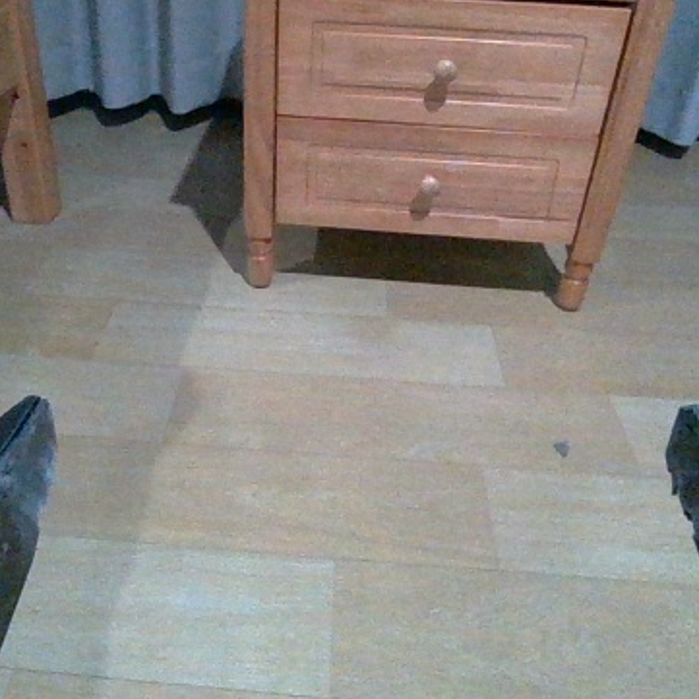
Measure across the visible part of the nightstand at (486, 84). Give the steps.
Actual span ≈ 42.7 cm
Edges: (244, 66), (646, 96)
Span in the image = √((646 - 244)² + (96 - 66)²) = 403 px
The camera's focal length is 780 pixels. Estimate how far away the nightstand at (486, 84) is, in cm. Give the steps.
Depth = focal length · actual span / span in the image = 780 · 42.7 / 403 = 82.6 cm
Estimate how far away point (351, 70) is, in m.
0.834
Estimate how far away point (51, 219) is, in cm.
118.7
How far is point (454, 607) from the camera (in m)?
0.640
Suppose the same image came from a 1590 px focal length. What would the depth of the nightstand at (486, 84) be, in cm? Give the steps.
Depth = focal length · actual span / span in the image = 1590 · 42.7 / 403 = 168.5 cm
